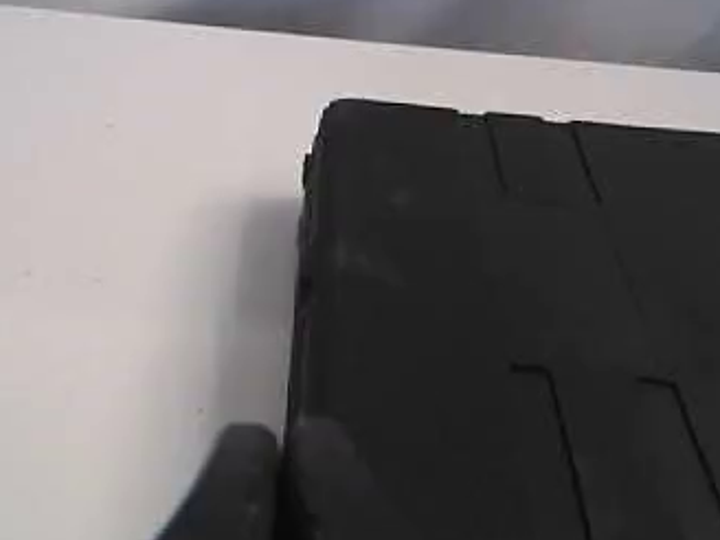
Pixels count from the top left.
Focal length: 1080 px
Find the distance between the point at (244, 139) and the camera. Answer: About 0.559m.
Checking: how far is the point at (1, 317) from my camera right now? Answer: About 0.415m.
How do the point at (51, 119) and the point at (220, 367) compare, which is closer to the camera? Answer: The point at (220, 367).
